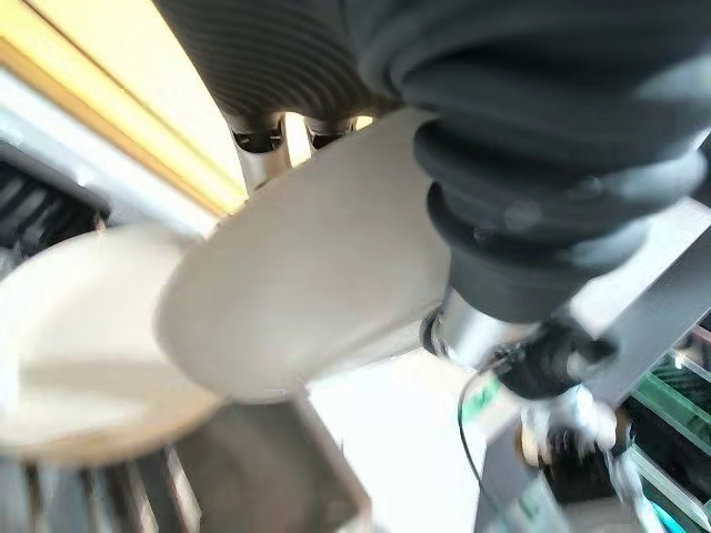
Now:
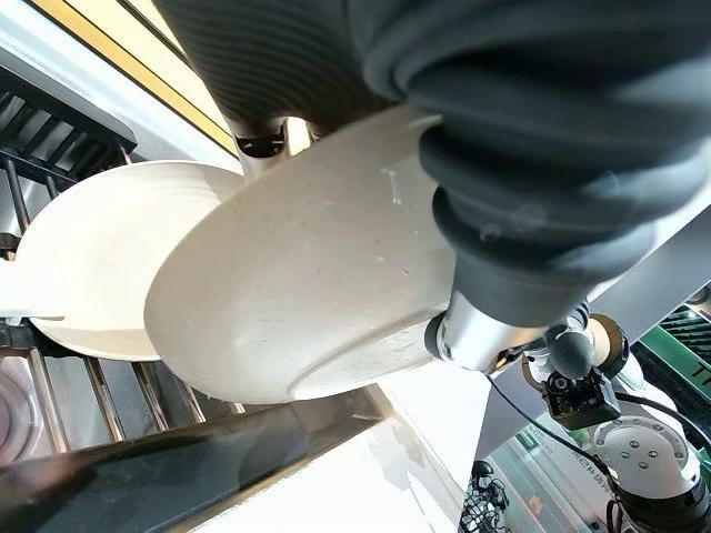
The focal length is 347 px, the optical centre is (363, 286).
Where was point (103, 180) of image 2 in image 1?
[67, 250]
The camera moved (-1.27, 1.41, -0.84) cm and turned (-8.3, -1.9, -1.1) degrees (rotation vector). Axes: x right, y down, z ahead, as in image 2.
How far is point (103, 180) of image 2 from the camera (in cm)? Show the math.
In image 1: (67, 250)
Lens distortion: small
With the camera's turn undone = (67, 250) rotated by (8.3, 1.9, 1.1) degrees = (80, 194)
Disparity in x = 80 − 103 = -23 px
Pixels from centre = 80 − 363 = -283 px
Depth = (focal length × move right − pixels from centre × move ahead) / disparity = (347 × (-1.27) − (-283) × (-0.84)) / (-23) = (-440.69 − 237.72) / (-23) = -678.41 / (-23) = 29.5 cm
